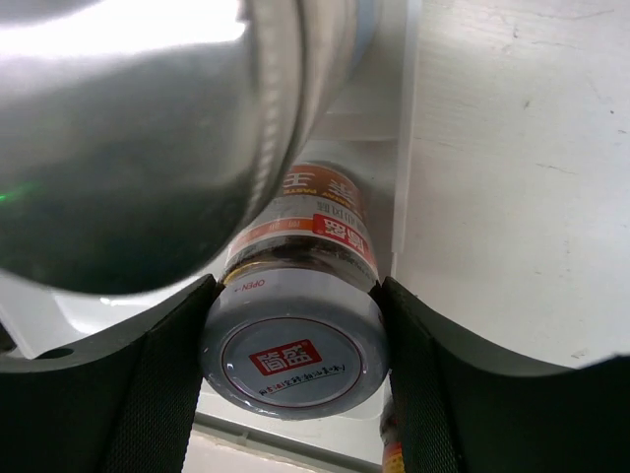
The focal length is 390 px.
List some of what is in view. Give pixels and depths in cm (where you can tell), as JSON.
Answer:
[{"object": "tall white jar", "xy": [128, 128]}, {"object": "short silver-lidded brown jar", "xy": [295, 346], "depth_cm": 11.2}]

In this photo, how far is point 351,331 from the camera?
10.7 cm

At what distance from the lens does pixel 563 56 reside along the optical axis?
152 mm

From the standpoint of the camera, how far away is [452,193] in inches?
7.58

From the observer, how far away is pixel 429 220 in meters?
0.203

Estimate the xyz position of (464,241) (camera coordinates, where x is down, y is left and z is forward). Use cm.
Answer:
(0.0, -7.9, 20.5)

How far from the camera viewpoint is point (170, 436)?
10.2 centimetres

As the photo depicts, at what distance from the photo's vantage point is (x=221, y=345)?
0.370ft

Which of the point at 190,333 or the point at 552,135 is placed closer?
the point at 190,333

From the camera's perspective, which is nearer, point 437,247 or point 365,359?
point 365,359

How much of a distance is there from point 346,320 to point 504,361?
0.143ft

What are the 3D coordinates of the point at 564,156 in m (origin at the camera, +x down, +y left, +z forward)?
(-0.039, -0.112, 0.171)

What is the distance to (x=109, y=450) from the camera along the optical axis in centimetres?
7.5

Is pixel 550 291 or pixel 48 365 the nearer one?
pixel 48 365

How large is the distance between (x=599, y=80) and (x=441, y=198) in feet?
0.257

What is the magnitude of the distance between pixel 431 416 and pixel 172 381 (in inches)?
2.63

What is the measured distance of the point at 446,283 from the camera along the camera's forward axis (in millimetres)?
222

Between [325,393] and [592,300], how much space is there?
170 mm
